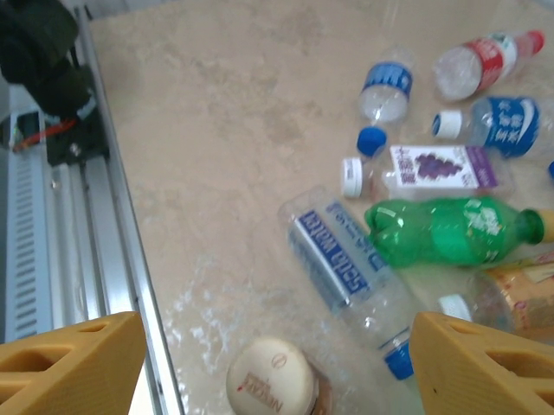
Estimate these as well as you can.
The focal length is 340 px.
how about the white-capped brown bottle near (270, 386), is it farther than 6 centimeters from the camera
Write 1 for yes and 0 for no. 1
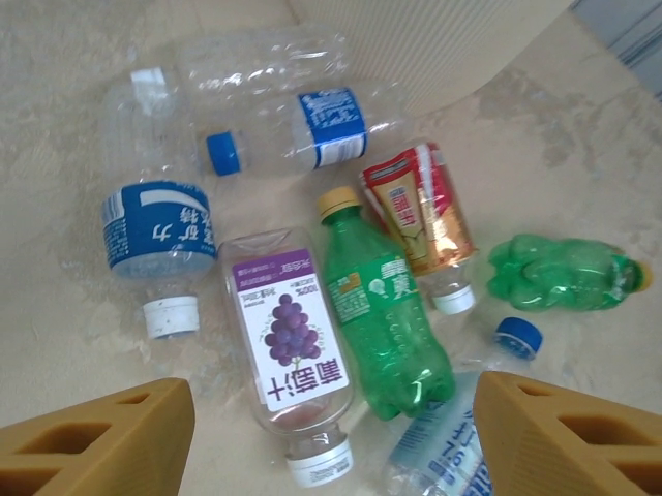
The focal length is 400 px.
how about the grape-label bottle near (288, 352), is it farther than 30 centimeters from the camera
Write 1 for yes and 0 for no. 0
